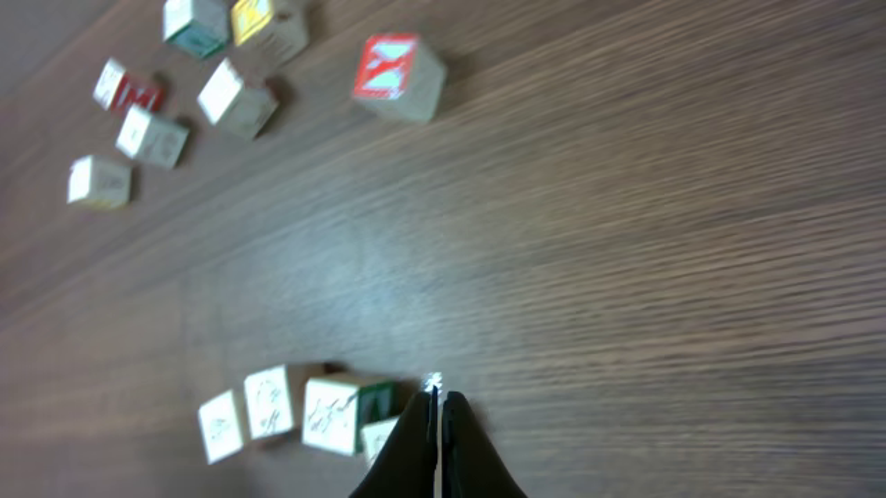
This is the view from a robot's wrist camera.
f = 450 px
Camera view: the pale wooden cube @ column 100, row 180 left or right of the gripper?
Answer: For alignment with the pale wooden cube @ column 100, row 180, the direction of travel is left.
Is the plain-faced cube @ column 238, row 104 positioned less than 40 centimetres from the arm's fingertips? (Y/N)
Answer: Y
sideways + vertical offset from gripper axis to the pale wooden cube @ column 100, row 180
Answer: Aligning the claw with the pale wooden cube @ column 100, row 180 in the gripper frame takes 26.1 centimetres left and 2.3 centimetres down.
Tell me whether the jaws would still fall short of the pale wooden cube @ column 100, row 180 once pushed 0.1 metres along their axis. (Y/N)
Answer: Y
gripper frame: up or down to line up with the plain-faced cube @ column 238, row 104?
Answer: To aim directly at the plain-faced cube @ column 238, row 104, the end effector must shift, in its own frame, up.
